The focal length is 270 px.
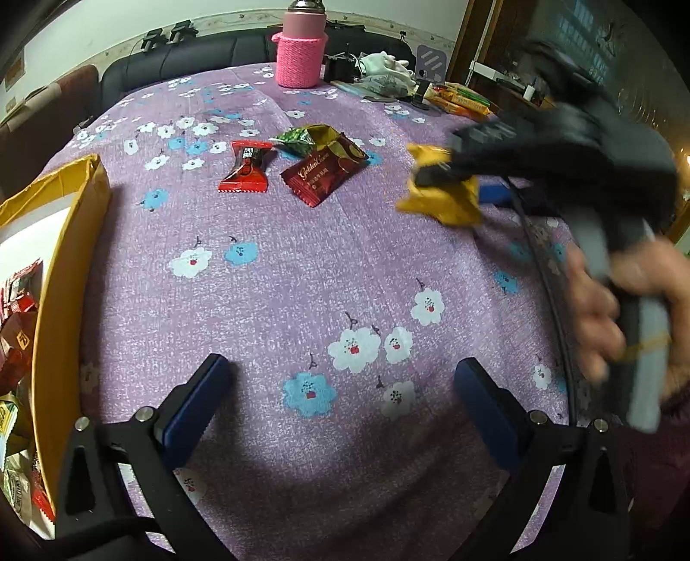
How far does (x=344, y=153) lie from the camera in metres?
0.19

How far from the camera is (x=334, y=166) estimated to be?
0.616 ft

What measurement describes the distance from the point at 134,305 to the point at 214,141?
175 millimetres

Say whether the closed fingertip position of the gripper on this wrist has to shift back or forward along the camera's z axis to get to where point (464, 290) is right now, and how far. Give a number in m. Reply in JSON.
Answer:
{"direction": "forward", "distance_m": 0.025}

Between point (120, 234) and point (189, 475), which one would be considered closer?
point (189, 475)

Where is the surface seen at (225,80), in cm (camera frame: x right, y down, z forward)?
(-22.4, -39.3, 36.1)

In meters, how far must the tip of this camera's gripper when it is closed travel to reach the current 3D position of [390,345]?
0.03

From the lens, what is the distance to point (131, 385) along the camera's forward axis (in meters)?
0.09

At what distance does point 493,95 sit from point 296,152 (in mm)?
1264

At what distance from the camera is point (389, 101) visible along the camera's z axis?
13.90 inches

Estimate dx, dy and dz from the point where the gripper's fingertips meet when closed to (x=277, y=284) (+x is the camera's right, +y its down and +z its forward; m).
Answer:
(-0.034, -0.035, 0.007)

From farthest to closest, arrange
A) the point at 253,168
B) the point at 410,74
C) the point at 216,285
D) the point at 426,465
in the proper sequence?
the point at 410,74 → the point at 253,168 → the point at 216,285 → the point at 426,465

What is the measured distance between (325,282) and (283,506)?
0.371 feet

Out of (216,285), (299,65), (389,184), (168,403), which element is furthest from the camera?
(299,65)

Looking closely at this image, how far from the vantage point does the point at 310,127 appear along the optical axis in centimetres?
19.5

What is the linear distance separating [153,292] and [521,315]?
231 millimetres

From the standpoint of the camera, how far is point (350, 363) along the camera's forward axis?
0.393 ft

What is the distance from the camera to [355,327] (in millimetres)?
131

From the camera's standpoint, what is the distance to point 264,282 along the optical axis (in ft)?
0.45

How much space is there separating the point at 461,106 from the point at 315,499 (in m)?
0.55

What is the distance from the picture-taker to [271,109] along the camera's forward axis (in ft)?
0.85

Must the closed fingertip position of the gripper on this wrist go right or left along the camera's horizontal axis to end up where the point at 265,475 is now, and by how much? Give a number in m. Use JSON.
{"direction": "left", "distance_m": 0.031}

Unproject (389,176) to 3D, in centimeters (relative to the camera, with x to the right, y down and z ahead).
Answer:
(4.1, -9.4, 21.4)

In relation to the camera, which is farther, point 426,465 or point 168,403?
point 426,465

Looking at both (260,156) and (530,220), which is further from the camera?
(530,220)

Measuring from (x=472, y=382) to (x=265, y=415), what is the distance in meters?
0.09

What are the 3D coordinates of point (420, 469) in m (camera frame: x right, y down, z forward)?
(0.035, 0.082, 0.093)
